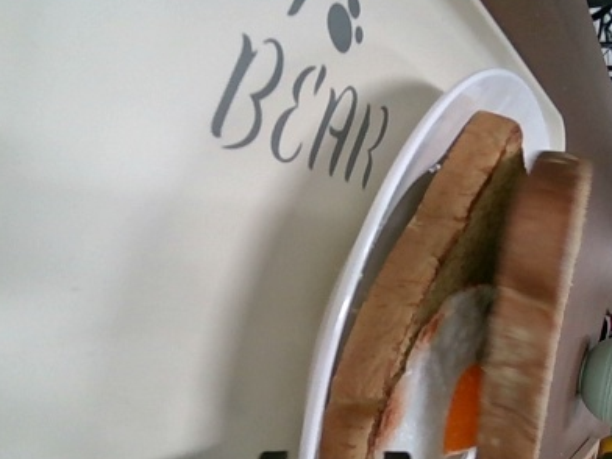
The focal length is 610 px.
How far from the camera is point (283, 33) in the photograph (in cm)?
16.0

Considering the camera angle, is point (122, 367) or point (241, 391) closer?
point (122, 367)

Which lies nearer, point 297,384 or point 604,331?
point 297,384

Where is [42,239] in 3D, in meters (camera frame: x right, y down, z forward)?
(-0.047, 0.002, 0.114)

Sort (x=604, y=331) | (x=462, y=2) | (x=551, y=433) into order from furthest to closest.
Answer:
(x=604, y=331), (x=551, y=433), (x=462, y=2)

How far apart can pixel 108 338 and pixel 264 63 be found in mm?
76

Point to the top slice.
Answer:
(533, 316)

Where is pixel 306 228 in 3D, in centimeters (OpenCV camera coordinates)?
(0.1, 0.0, 18.1)

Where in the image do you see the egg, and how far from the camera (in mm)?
(439, 377), 192 mm

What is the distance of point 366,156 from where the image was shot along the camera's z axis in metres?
0.20

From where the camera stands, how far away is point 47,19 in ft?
0.36

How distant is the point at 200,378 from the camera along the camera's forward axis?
0.500 ft

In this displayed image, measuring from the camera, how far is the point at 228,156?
0.15 m

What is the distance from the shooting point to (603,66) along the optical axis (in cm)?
54.1

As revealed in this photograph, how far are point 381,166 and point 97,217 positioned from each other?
113 millimetres

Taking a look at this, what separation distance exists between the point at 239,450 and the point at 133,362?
0.05 meters

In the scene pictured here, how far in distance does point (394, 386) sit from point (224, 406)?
2.04 inches

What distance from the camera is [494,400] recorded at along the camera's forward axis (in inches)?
6.61

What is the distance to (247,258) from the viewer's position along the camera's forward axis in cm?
16.1
